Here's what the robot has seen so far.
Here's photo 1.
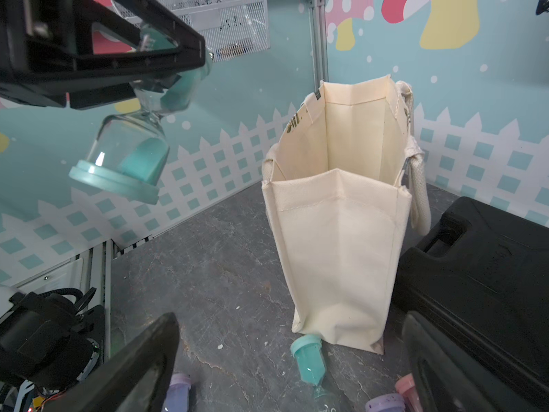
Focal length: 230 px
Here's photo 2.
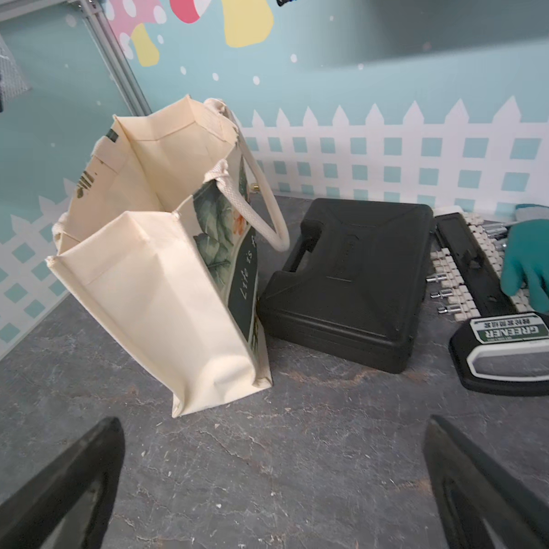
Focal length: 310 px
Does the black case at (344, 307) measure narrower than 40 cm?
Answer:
yep
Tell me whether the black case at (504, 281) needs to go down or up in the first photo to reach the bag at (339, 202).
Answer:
up
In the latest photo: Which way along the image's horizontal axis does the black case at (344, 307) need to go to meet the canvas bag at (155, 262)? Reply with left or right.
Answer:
left
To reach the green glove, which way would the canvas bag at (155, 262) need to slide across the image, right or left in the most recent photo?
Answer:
right
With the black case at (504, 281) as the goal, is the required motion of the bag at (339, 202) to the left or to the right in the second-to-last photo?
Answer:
right
